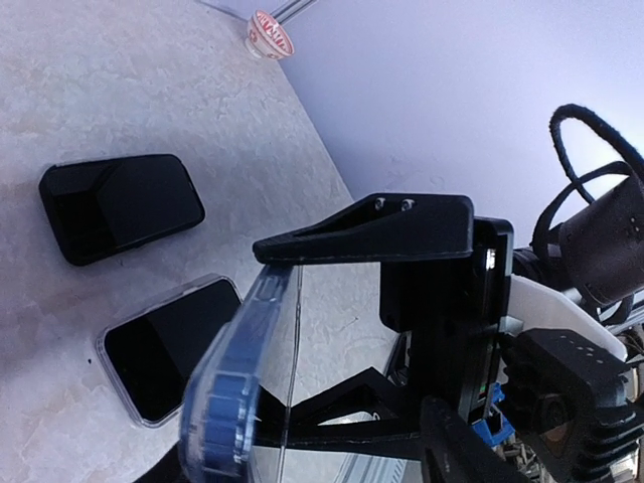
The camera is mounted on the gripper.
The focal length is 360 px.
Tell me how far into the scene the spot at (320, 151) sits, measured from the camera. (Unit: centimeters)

Around 69.3 cm.

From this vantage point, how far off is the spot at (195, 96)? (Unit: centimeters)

40.4 cm or so.

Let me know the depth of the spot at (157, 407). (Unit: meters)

About 0.206 m.

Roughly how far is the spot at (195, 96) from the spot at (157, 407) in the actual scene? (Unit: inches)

Close to 14.2 in.

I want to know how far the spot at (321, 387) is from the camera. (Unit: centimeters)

It's 38.3 cm away.

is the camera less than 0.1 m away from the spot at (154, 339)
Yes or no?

No

